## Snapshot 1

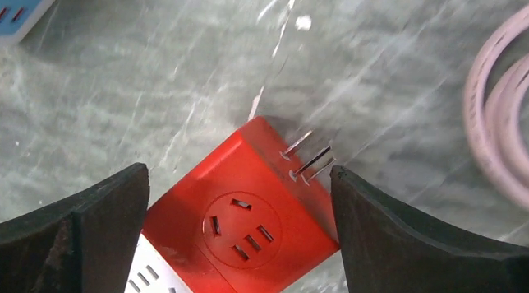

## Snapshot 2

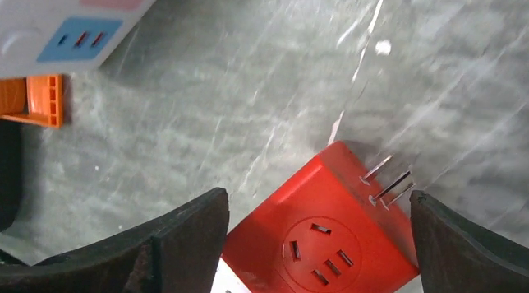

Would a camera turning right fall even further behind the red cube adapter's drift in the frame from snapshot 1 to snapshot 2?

no

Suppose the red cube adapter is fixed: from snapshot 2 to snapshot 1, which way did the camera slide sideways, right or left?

right

